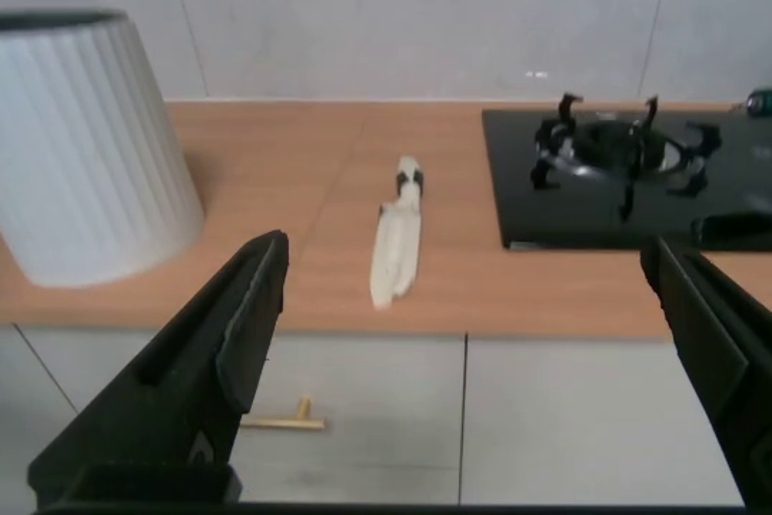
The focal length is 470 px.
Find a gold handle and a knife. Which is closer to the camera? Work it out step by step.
Gold handle: at (289, 424), depth ≈ 47.9 cm
Knife: at (396, 251), depth ≈ 41.3 cm
Compare the depths: 41.3 < 47.9
Answer: knife
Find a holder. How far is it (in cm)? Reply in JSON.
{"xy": [79, 136], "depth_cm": 35.3}
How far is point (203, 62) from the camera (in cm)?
85.5
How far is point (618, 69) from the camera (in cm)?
85.5
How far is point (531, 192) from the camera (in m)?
0.520
